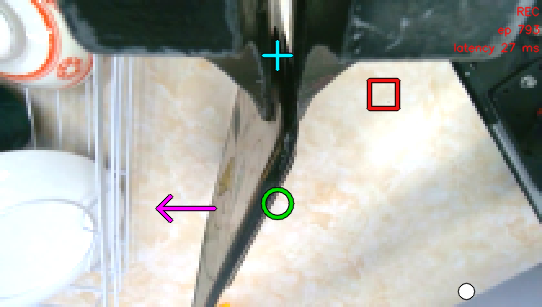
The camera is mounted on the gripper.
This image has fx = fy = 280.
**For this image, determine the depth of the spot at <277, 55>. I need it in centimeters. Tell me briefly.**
Around 10.9cm.

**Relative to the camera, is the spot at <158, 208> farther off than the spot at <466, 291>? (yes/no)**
no

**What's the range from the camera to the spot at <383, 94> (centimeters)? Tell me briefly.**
32.4cm from the camera.

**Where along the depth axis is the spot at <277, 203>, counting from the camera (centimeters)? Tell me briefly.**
It's about 38.4cm away.

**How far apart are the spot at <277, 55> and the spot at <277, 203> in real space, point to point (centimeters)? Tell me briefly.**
I'd say 29.6cm.

